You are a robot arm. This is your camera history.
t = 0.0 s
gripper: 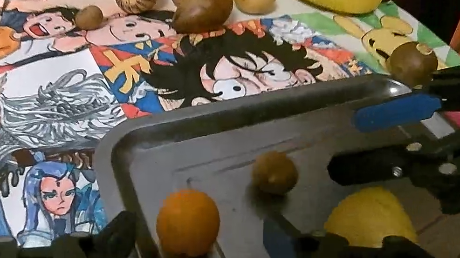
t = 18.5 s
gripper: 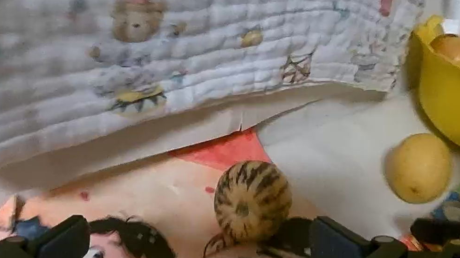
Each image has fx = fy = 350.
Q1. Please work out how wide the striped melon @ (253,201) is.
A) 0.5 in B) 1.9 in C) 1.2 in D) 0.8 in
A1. B

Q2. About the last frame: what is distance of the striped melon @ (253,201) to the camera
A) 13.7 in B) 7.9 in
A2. B

